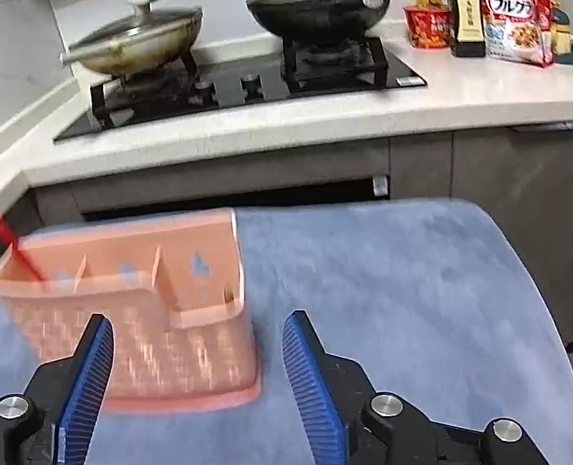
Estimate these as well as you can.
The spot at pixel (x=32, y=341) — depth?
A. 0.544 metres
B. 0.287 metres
B.
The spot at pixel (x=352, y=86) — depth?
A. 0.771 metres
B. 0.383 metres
A.
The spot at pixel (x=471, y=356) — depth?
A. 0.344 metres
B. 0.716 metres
A.
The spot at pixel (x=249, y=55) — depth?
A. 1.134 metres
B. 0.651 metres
A.
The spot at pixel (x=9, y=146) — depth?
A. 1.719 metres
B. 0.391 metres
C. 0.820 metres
C.
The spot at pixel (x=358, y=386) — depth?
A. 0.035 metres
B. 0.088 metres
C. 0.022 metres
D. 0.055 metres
B.
